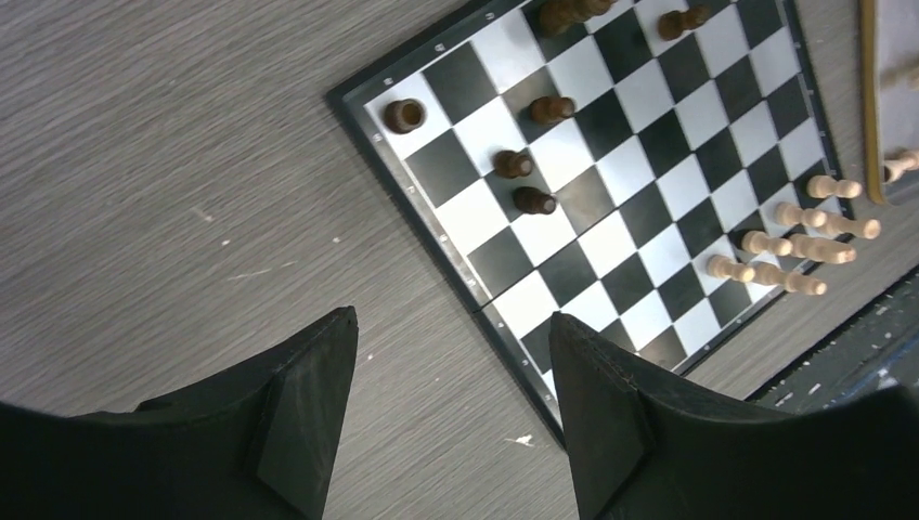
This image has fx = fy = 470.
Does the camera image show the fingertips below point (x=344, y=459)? No.
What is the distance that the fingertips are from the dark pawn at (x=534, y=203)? Around 12.3 cm, I'd say.
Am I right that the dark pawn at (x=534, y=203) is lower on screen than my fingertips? No.
